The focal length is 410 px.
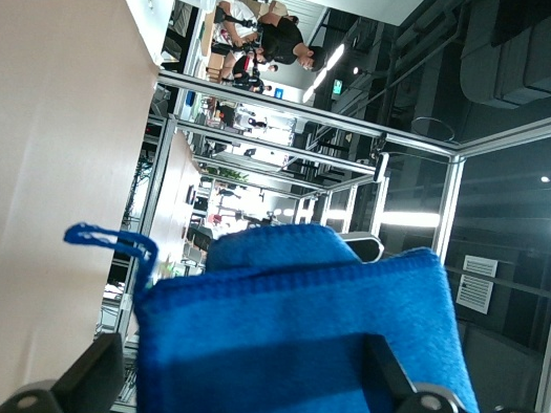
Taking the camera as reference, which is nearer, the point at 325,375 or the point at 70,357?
the point at 325,375

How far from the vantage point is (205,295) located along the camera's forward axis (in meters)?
0.140

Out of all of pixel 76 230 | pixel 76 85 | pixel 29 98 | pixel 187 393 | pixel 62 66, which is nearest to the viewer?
pixel 187 393

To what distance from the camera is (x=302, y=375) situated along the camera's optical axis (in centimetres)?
14.5

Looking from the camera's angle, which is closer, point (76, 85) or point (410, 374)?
point (410, 374)

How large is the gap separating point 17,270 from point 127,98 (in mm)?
609

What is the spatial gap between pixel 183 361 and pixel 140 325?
1.9 centimetres

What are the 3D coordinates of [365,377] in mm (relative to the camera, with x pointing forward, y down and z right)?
(145, 61, 32)

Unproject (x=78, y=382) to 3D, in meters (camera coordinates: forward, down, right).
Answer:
(0.117, 0.051, -0.057)

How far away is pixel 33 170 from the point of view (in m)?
0.705

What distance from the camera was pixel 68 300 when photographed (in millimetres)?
1051

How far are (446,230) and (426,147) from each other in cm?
30.7

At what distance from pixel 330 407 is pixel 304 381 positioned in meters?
0.013

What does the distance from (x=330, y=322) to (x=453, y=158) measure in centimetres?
146.6

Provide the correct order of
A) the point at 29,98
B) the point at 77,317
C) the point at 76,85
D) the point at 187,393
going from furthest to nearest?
1. the point at 77,317
2. the point at 76,85
3. the point at 29,98
4. the point at 187,393

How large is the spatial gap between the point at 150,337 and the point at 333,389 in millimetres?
67

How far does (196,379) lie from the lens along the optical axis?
0.137m

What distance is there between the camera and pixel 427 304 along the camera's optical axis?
0.524 feet

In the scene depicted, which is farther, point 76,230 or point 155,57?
point 155,57

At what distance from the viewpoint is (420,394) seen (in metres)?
0.109

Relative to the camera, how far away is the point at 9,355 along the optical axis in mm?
777

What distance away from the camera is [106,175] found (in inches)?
44.65

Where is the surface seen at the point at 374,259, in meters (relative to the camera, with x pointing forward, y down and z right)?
(0.303, 0.039, 0.073)
